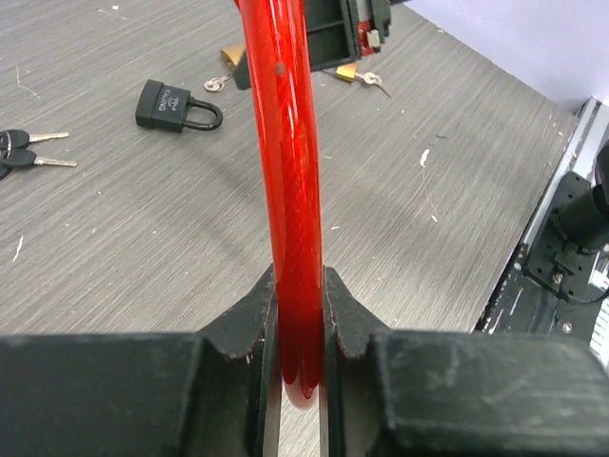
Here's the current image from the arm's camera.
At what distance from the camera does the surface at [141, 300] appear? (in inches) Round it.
Roughly 13 inches.
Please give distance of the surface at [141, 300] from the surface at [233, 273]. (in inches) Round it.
It comes to 3 inches.
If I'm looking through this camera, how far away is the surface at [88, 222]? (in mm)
Around 351 millimeters.
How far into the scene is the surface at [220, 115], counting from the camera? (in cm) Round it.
The surface at [220, 115] sits about 43 centimeters away.
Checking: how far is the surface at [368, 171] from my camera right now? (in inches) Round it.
It's about 18 inches away.
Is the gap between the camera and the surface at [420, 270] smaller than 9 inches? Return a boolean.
false
